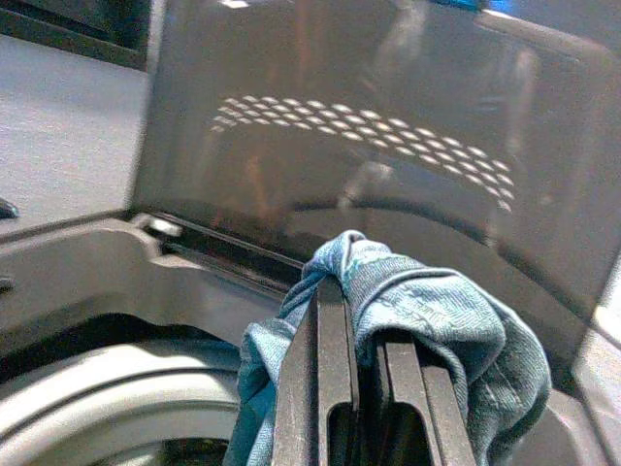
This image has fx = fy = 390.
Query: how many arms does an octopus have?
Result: eight arms
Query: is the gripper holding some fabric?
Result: yes, it's got a piece of blue cloth in its jaws.
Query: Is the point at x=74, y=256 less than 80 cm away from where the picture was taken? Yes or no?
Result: yes
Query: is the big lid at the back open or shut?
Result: it's open
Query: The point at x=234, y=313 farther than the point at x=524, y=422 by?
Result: 27.2 cm
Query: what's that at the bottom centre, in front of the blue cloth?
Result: it's a dark gripper with two jaws.
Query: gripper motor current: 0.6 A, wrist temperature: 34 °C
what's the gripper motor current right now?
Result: 0.6 A
